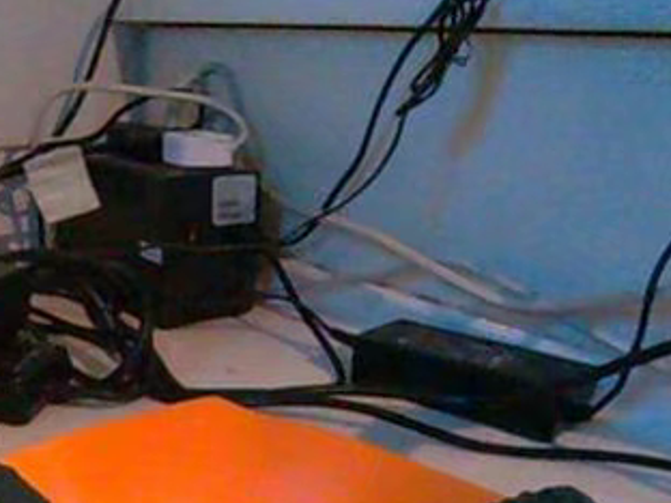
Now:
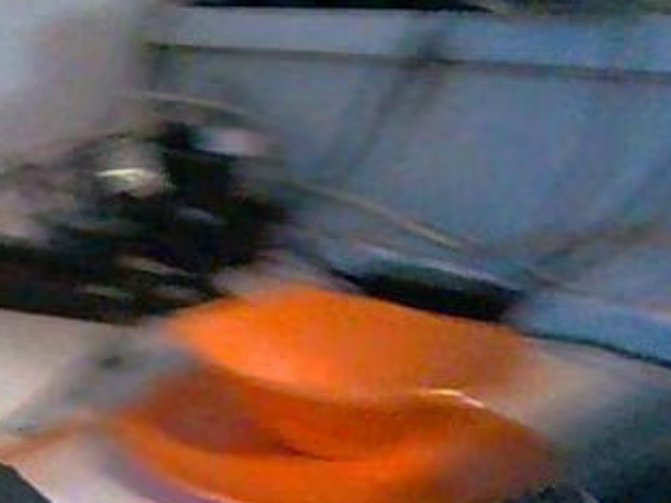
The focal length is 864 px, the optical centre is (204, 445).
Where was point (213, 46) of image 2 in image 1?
[200, 23]
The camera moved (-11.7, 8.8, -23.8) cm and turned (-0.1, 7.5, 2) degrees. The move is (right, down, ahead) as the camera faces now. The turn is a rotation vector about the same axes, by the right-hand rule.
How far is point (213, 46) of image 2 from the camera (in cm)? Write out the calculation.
In image 1: (200, 23)
Lens distortion: small
Without the rotation = (200, 23) rotated by (0.1, -7.5, -2) degrees = (71, 19)
Parallax in x = 71 - 213 = -142 px
Pixels from centre = 71 - 204 = -133 px
Depth = (focal length * move right - pixels from centre * move ahead) / parallax = (864 * (-11.7) - (-133) * (-23.8)) / (-142) = (-10108.8 - 3165.4) / (-142) = -13274.2 / (-142) = 93.5 cm
